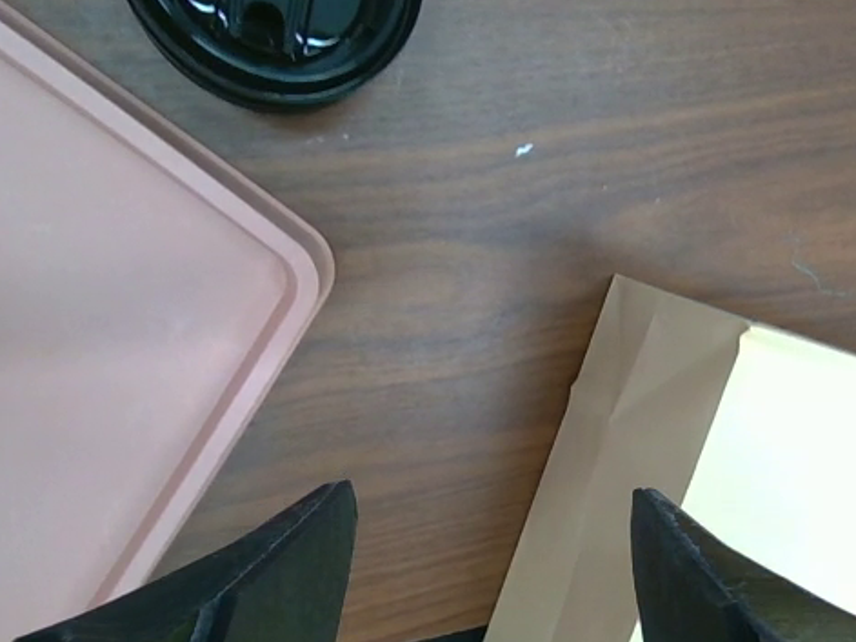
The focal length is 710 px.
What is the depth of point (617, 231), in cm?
32.4
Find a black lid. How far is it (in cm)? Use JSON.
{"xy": [282, 22], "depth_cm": 22.2}
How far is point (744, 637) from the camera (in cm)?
7.4
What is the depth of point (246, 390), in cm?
26.0
